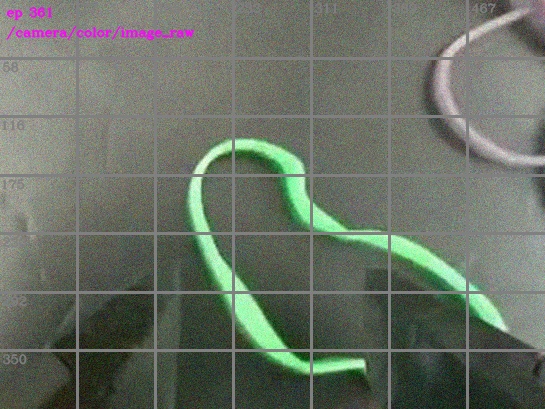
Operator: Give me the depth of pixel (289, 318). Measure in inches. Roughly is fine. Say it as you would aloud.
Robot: Five inches.
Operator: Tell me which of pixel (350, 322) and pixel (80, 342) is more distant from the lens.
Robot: Pixel (350, 322).
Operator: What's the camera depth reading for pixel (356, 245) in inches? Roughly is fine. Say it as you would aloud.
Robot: Five inches.
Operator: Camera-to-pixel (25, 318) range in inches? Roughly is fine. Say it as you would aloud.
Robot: Five inches.
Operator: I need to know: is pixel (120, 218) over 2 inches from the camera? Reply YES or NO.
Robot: YES.
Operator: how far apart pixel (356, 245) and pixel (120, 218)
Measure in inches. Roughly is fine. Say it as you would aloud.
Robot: Two inches.
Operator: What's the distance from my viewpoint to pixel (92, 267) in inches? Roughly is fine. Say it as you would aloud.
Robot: Five inches.
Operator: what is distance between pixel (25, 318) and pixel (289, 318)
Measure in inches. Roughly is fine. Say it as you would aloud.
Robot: Two inches.
